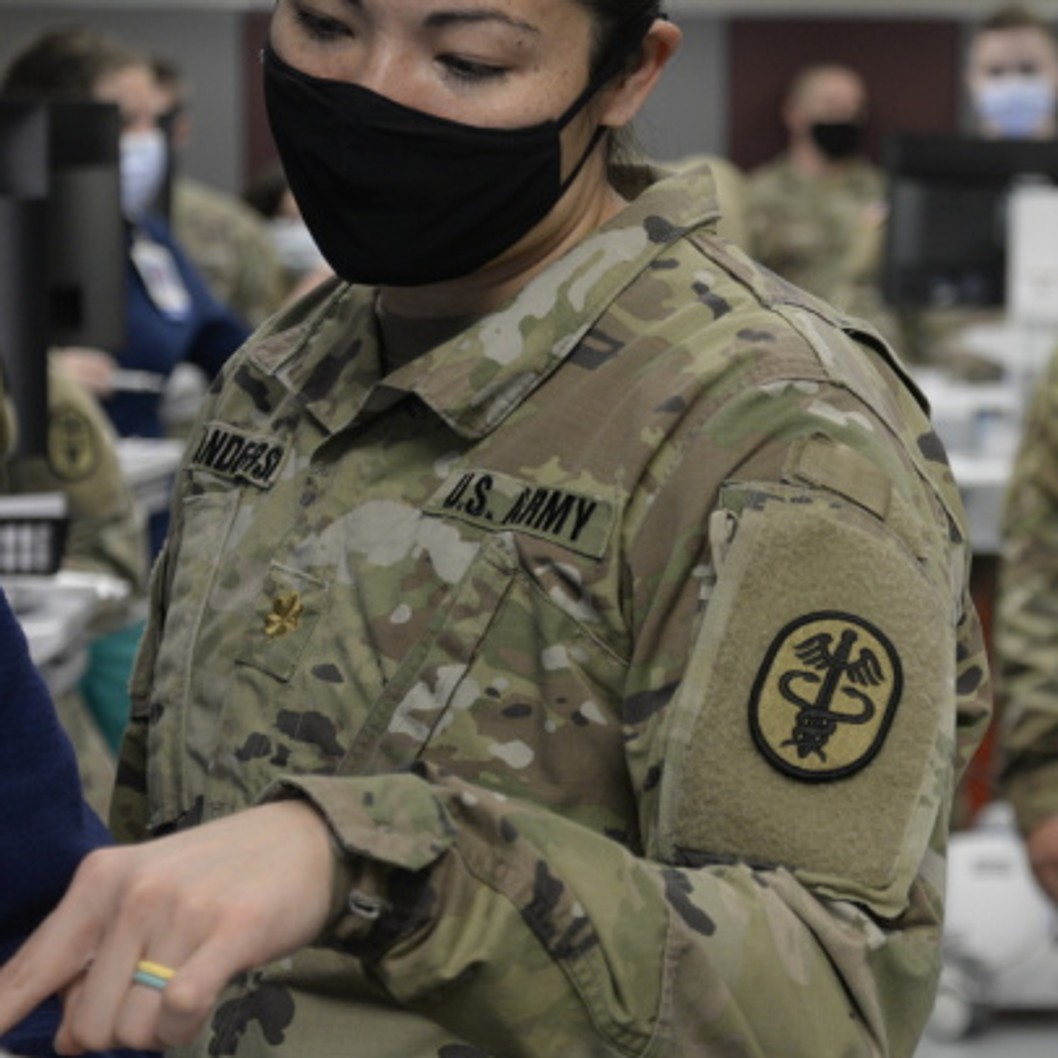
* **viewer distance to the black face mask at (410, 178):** 1.904 metres
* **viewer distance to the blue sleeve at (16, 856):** 1.799 metres
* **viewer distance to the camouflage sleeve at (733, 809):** 1.689 metres
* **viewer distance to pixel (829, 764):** 1.696 metres
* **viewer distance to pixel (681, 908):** 1.605 metres
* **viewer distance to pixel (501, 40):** 1.904 metres
